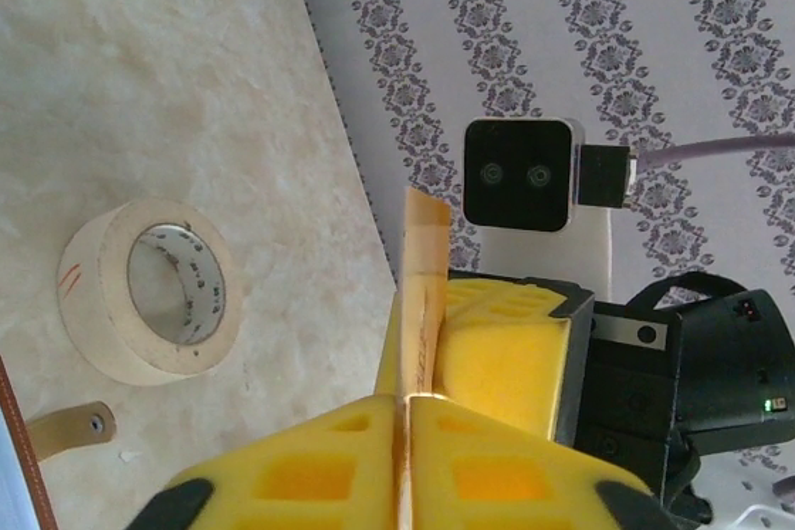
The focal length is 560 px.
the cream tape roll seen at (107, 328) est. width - 5 inches
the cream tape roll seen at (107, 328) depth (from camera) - 12 inches
